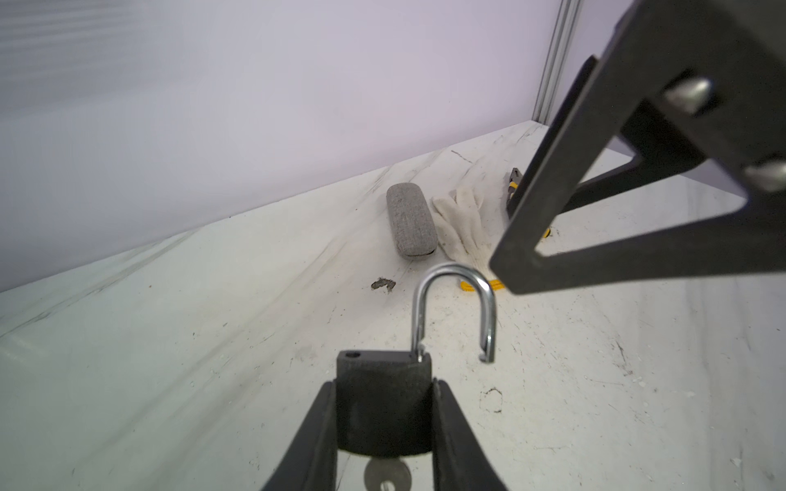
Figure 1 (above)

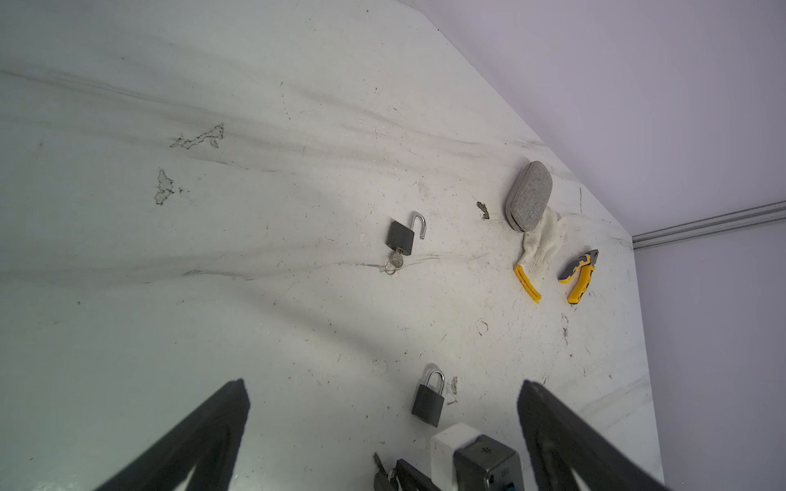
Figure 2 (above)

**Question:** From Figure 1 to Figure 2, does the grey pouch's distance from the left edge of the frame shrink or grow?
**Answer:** grow

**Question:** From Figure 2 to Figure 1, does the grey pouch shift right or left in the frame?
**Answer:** left

